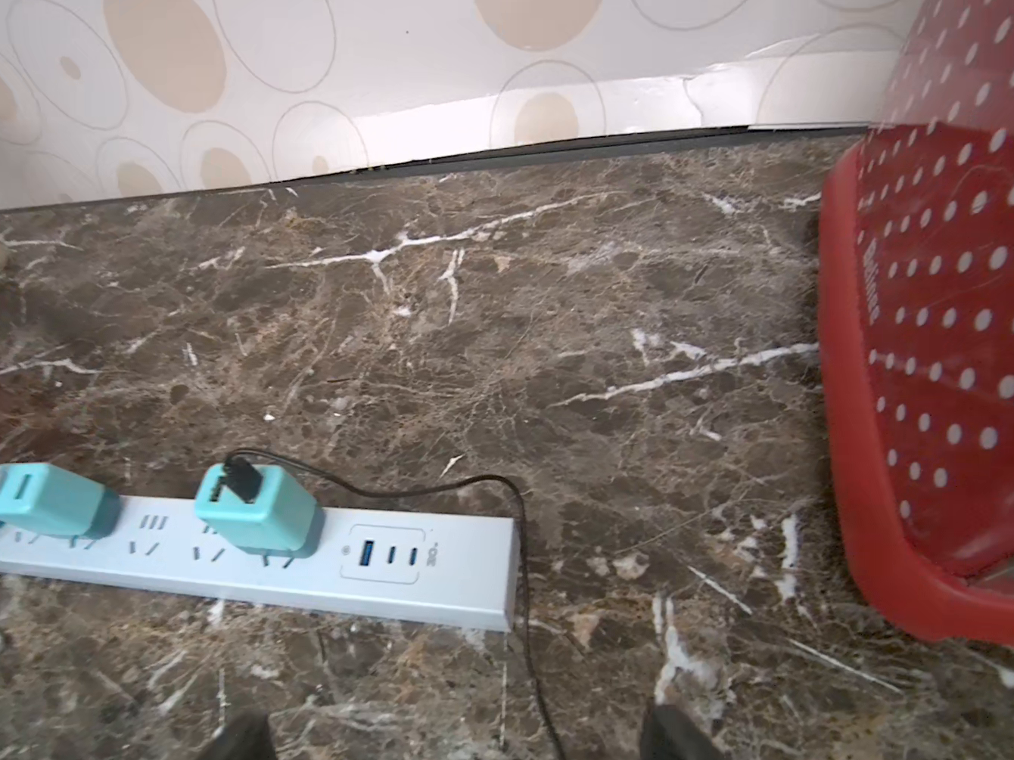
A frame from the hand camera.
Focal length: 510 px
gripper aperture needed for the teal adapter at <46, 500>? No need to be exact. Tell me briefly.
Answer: Somewhere near 4 centimetres.
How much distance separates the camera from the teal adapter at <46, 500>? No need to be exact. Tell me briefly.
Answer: It's 26 centimetres away.
